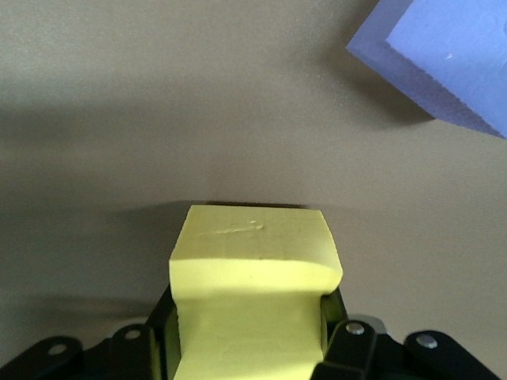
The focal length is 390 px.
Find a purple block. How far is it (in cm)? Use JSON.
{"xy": [481, 24], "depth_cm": 13.0}
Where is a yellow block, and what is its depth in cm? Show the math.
Pixel: (252, 270)
Opposite edges: (174, 299), (319, 299)
Size in the image = 319 - 174 = 145 px
True size ~ 5.0 cm
Distance from the camera = focal length * true size / size in the image = 390 * 5.0 / 145 = 13.4 cm
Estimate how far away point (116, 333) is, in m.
0.114
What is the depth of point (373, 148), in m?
0.198
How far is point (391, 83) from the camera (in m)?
0.190
